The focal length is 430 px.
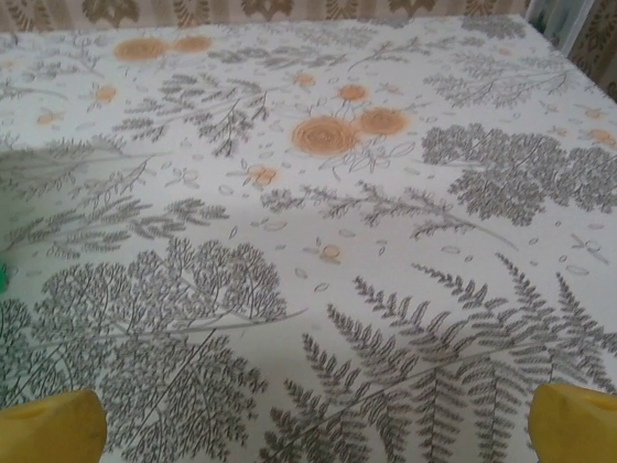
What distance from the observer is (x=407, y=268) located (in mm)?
203

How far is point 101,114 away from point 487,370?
27.2 centimetres

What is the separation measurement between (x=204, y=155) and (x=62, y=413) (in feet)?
0.639

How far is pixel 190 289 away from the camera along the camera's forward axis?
0.193m

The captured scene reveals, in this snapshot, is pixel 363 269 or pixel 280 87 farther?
pixel 280 87

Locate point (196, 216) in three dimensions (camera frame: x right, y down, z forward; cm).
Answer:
(-5.8, -0.8, 22.3)

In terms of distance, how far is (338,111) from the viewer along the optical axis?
29.1 centimetres

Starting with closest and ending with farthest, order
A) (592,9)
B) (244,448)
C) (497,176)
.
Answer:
(244,448)
(497,176)
(592,9)

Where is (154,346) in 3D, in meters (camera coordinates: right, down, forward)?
(-0.063, 0.047, 0.174)

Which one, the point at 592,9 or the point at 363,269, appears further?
the point at 592,9

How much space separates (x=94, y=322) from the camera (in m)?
0.181

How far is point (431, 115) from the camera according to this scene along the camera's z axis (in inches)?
11.43

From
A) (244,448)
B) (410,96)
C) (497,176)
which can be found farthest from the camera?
(410,96)

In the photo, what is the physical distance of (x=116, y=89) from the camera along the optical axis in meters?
0.305

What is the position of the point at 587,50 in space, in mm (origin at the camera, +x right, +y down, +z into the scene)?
(274, -177, 419)

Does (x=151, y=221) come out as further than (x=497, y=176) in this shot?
No

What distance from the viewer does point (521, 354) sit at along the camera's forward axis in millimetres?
174

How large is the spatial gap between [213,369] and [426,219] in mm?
130

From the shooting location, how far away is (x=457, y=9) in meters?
0.433

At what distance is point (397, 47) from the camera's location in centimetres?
35.6

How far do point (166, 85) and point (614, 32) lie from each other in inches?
15.47

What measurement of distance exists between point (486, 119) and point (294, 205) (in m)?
0.152

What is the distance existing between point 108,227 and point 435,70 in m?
0.261
